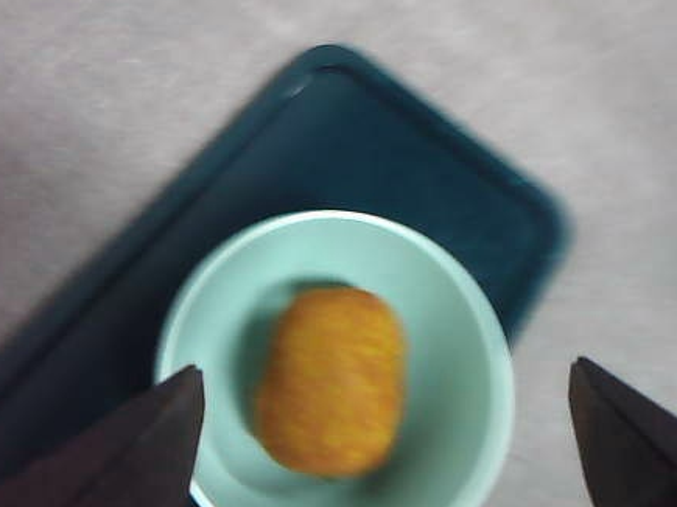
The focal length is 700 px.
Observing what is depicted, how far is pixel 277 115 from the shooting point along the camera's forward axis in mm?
339

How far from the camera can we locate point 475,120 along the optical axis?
1.180 feet

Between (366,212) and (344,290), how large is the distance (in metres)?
0.06

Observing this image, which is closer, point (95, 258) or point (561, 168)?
point (95, 258)

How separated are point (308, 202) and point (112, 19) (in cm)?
13.1

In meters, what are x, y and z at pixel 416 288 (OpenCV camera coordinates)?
(0.032, 0.014, 0.288)

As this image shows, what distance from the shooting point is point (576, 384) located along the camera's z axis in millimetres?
118

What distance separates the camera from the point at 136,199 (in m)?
0.32

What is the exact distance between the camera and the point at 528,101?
14.58 inches

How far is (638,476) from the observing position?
94 mm

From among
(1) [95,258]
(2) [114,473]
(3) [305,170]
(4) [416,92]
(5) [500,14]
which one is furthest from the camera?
(5) [500,14]

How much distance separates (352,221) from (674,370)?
0.18m

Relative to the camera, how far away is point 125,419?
10.5 cm

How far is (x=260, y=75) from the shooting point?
0.35 meters

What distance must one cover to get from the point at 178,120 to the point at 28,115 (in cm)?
6.3

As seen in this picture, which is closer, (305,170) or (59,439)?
(59,439)

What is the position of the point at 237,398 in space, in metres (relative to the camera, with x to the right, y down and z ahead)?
(-0.040, 0.059, 0.293)

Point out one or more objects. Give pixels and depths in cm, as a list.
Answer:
- dark rectangular plate (330, 134): 34.1 cm
- brown-orange fruit (330, 383): 26.4 cm
- teal-green bowl (458, 462): 26.0 cm
